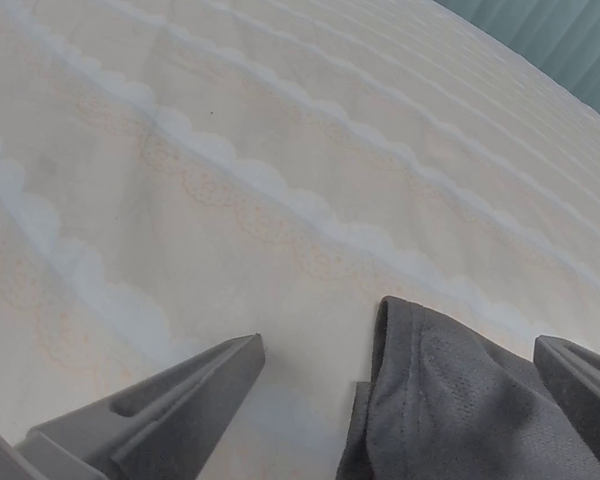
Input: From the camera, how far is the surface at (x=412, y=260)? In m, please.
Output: Approx. 0.131 m
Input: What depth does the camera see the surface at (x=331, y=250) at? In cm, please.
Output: Approx. 12.6 cm
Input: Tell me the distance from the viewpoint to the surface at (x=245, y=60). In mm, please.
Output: Approx. 193 mm
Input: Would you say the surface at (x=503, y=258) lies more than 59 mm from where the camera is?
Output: Yes
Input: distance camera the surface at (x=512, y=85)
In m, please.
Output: Approx. 0.370 m
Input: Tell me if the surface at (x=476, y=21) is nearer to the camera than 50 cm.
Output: No
